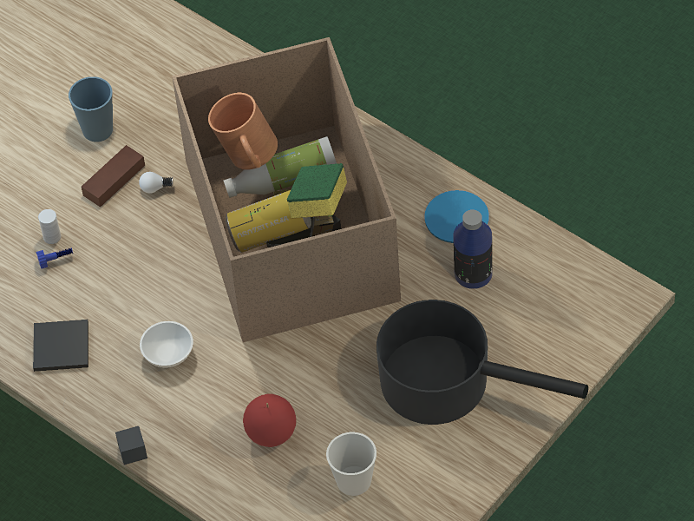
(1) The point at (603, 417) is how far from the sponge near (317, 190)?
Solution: 1.09 metres
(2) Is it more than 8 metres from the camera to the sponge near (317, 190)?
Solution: no
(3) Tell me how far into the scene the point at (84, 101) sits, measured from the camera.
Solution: 4.33 metres
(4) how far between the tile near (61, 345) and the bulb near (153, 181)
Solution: 0.33 metres
